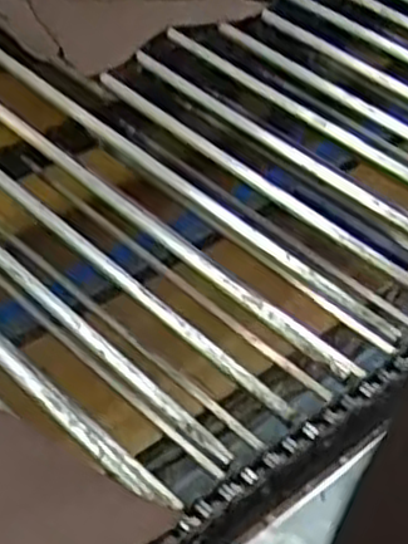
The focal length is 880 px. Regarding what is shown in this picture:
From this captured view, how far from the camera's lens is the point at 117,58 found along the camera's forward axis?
0.956 meters

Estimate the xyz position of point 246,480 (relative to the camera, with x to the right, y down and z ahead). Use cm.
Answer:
(2.7, 13.4, 55.8)

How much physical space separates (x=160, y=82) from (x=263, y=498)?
515 millimetres

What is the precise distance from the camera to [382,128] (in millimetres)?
884

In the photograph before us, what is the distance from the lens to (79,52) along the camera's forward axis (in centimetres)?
95.7

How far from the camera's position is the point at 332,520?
506 millimetres

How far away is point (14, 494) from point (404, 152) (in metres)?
0.490

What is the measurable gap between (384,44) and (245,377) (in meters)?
0.534

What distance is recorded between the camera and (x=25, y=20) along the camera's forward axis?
99.6 cm

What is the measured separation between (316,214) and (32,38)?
38.7cm

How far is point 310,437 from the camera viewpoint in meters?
0.584

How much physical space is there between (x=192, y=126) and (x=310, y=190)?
13.7cm

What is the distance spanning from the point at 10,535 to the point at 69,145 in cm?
47.2

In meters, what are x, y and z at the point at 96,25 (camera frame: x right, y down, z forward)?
(-0.109, -0.252, 0.989)

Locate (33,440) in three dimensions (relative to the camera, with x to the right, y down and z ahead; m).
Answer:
(-0.110, 0.109, 0.574)

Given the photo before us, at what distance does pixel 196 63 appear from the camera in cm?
95.7

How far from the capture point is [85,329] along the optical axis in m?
0.665

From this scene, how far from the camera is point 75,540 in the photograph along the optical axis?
20.44 inches
